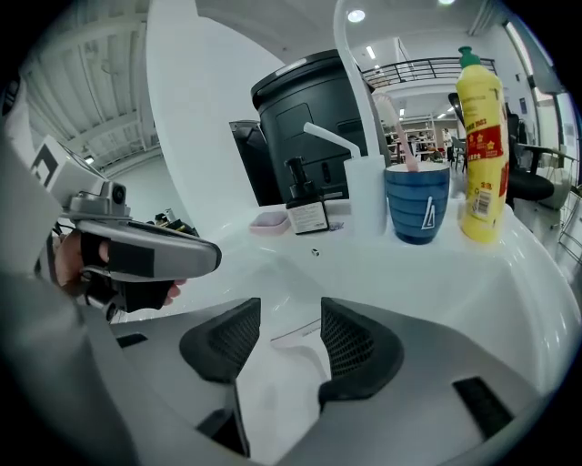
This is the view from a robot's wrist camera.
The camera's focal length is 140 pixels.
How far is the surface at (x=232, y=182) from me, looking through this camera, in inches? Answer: It's roughly 18.7 inches from the lens.
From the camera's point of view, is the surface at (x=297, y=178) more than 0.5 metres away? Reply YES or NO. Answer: NO.
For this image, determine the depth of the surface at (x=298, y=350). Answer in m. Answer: Around 0.186 metres.
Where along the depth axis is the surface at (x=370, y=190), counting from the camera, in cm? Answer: Around 16.2 centimetres.
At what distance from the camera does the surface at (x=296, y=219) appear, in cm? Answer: It's 24.3 centimetres away.
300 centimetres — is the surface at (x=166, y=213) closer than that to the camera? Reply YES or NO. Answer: YES.
